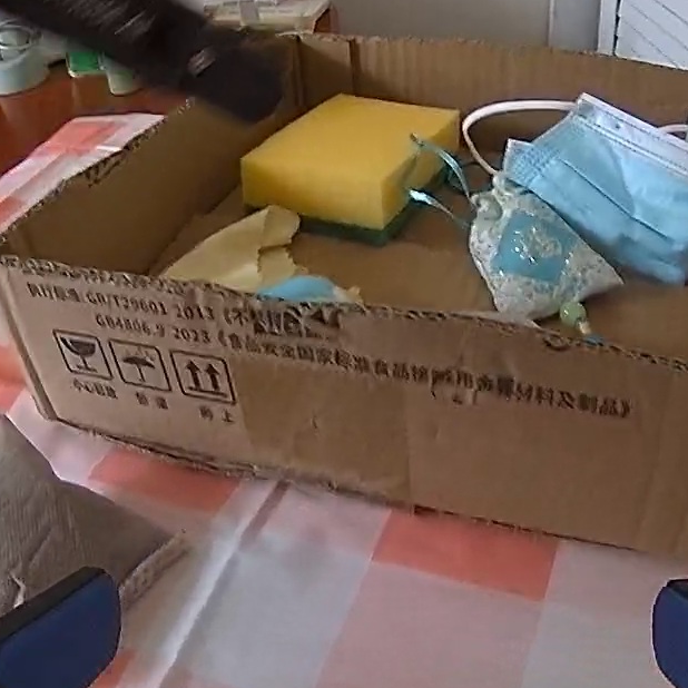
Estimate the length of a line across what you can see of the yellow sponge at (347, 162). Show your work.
Physical size: about 8.1 cm
Edges: (254, 149), (436, 175)
Apparent size = sqrt((436 - 254)^2 + (175 - 149)^2) = 184 px
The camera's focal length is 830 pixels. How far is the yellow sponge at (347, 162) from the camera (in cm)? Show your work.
Depth = focal length * physical size / apparent size = 830 * 8.1 / 184 = 36.5 cm
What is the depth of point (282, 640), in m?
0.23
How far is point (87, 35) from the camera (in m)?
0.13
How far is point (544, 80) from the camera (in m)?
0.39
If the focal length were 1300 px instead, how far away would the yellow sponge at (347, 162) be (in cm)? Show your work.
Depth = focal length * physical size / apparent size = 1300 * 8.1 / 184 = 57.2 cm
